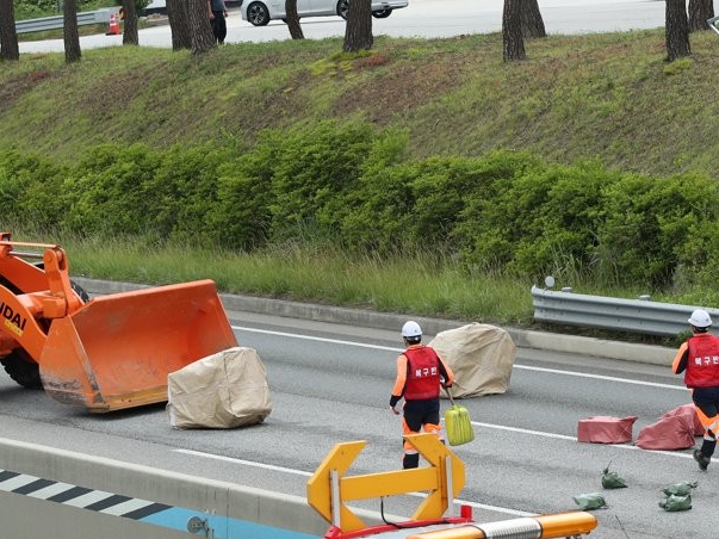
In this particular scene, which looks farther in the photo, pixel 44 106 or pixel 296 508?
pixel 44 106

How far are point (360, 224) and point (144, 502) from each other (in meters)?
17.2

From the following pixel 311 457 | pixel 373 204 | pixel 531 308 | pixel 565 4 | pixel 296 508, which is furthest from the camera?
pixel 565 4

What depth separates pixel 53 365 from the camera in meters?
18.0

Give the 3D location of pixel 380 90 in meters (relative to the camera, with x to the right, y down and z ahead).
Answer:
(0.45, -3.81, 35.13)

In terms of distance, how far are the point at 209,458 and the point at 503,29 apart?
65.0 feet

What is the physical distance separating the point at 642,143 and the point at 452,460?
2023cm

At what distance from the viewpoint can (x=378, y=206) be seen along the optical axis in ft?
97.6

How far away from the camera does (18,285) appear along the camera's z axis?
19550mm

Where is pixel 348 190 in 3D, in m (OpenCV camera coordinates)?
(-0.20, -1.46, 30.43)

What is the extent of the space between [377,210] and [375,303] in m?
3.83

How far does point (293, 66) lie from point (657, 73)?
10068 millimetres

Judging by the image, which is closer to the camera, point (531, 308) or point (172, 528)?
point (172, 528)

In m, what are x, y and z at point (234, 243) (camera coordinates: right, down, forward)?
(-2.42, -0.50, 31.72)

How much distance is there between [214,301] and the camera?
19048mm

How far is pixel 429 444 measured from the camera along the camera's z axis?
934cm

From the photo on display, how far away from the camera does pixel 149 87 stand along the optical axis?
40417mm

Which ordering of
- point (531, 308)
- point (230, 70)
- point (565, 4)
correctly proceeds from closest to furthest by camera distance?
point (531, 308) → point (230, 70) → point (565, 4)

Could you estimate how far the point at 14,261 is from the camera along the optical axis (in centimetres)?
1942

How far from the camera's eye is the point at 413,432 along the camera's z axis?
1587 cm

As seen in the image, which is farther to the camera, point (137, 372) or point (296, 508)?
point (137, 372)

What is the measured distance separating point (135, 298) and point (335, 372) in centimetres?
441

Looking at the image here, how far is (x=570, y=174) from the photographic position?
2679 centimetres
